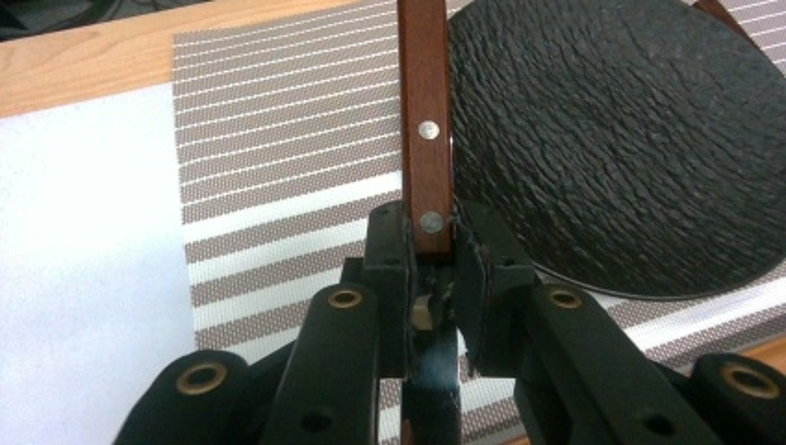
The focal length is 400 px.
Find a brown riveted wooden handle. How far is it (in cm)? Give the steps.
Location: (427, 154)
Opposite edges: (403, 131), (449, 129)
Apparent span = √((449 − 403)² + (131 − 129)²) = 46 px
Real span ≈ 1.1 cm
Depth = focal length × real span / apparent span = 400 × 1.1 / 46 = 9.6 cm
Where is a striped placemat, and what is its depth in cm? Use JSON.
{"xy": [288, 82], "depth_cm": 25.0}
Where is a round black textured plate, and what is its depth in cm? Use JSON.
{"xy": [620, 99], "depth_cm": 23.2}
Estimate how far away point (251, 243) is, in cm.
20.4
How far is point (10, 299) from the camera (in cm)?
19.1
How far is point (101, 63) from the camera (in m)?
0.271
